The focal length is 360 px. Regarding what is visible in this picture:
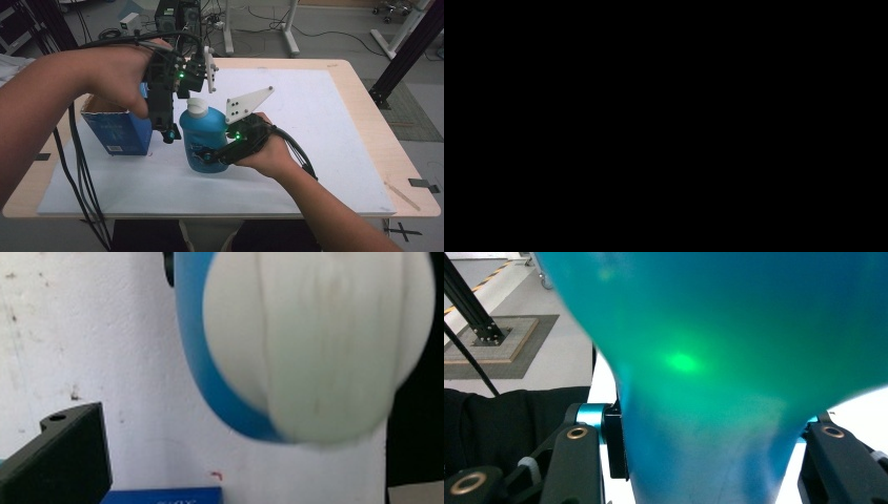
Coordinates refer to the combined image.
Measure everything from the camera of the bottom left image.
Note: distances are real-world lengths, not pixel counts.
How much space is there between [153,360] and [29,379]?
10.5 centimetres

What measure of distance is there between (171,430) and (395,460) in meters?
0.250

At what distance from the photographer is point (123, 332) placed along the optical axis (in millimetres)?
295

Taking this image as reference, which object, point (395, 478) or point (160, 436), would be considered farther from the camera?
point (395, 478)

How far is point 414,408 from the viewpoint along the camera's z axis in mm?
357

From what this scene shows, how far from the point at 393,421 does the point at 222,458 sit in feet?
0.627

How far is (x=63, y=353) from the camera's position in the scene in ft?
0.990

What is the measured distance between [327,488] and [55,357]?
253 mm

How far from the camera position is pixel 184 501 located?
11.32 inches

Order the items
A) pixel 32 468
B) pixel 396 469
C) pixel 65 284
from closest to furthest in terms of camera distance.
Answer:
pixel 32 468, pixel 65 284, pixel 396 469

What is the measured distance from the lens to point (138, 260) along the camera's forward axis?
285 millimetres

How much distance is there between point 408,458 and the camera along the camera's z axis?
376 millimetres

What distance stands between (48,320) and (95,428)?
0.775 feet

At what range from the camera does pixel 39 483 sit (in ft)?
0.230

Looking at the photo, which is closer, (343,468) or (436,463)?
(343,468)

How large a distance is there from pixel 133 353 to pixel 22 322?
3.56 inches

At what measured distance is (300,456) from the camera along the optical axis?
30.1 cm

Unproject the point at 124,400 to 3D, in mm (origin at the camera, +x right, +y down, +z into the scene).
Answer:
(-80, 19, 304)

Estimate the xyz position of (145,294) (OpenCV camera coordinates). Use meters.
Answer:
(-0.059, -0.064, 0.289)

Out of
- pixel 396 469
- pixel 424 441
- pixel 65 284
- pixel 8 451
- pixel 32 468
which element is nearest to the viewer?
pixel 32 468

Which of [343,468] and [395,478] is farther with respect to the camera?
[395,478]

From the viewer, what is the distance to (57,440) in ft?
0.254

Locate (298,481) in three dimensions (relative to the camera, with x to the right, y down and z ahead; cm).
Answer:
(6.8, 9.1, 30.4)
